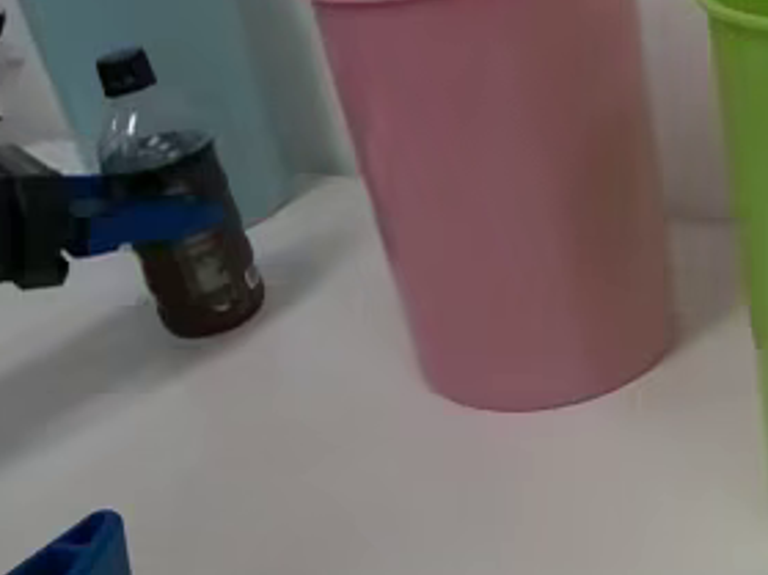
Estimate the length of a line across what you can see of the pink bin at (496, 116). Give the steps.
Actual size ≈ 13.2 cm
Opposite edges: (367, 182), (654, 145)
Size in pixels = √((654 − 367)² + (182 − 145)²) = 289 px
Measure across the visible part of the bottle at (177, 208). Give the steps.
Actual size ≈ 17.3 cm
Opposite edges: (116, 54), (225, 327)
Size in pixels = √((225 − 116)² + (327 − 54)²) = 294 px
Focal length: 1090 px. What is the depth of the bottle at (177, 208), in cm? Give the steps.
Depth = focal length × actual size / size in pixels = 1090 × 17.3 / 294 = 64.1 cm
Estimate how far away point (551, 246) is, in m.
0.480
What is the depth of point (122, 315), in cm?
71.3
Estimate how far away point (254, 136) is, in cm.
81.0
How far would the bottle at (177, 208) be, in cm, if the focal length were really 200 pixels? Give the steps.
Depth = focal length × actual size / size in pixels = 200 × 17.3 / 294 = 11.8 cm
